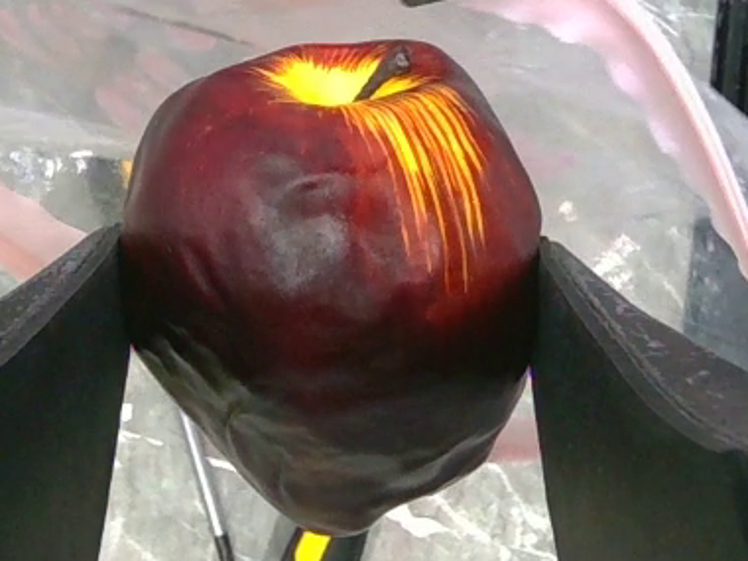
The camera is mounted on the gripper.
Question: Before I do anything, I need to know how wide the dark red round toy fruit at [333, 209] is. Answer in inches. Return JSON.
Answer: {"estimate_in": 2.6}

